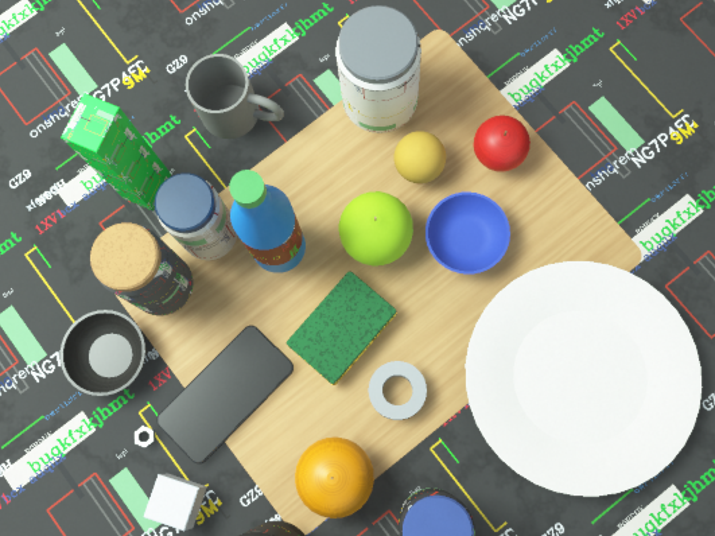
Let me know the depth of the sponge located at <341, 327>.
(1) 2363 millimetres
(2) 1522 millimetres
(3) 980 millimetres
=> 3
What is the direct line distance between the jar located at <142, 268> and the phone located at <225, 395>?
(1) 58 millimetres
(2) 104 millimetres
(3) 32 millimetres
(4) 189 millimetres
=> 4
please estimate depth for the phone located at <225, 395>
(1) 1580 millimetres
(2) 2531 millimetres
(3) 615 millimetres
(4) 986 millimetres
=> 4
At what distance from the camera does the block located at <175, 501> appear?
(1) 7011 millimetres
(2) 3578 millimetres
(3) 932 millimetres
(4) 1826 millimetres
=> 3
How far is the jar located at <142, 268> from me, looking through this camera?
(1) 3391 millimetres
(2) 440 millimetres
(3) 1716 millimetres
(4) 869 millimetres
=> 4
At what distance from the camera does the point at <127, 191> appear?
(1) 983 millimetres
(2) 1987 millimetres
=> 1
